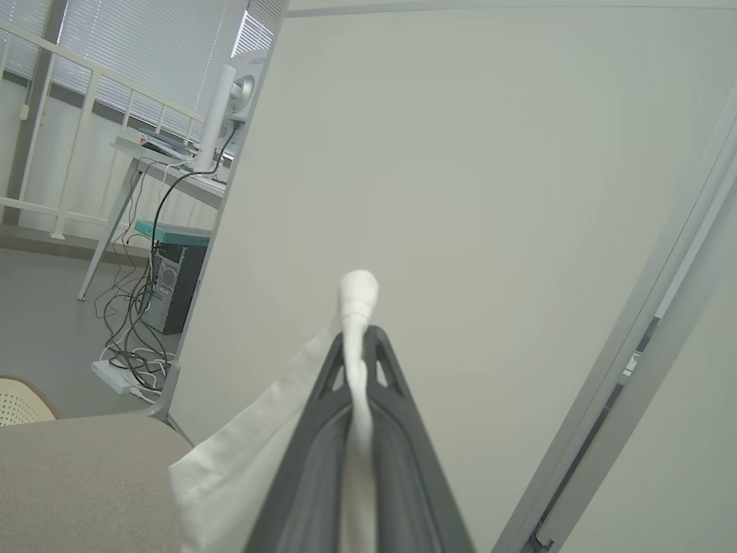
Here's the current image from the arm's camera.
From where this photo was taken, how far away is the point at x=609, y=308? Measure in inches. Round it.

19

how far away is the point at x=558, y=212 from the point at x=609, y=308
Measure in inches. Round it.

6

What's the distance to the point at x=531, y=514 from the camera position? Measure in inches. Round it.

20

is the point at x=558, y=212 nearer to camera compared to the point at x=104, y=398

Yes.

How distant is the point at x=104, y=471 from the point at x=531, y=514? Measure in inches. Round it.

24

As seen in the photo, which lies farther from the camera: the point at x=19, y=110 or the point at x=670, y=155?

point at x=19, y=110

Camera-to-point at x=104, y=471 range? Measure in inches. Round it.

19

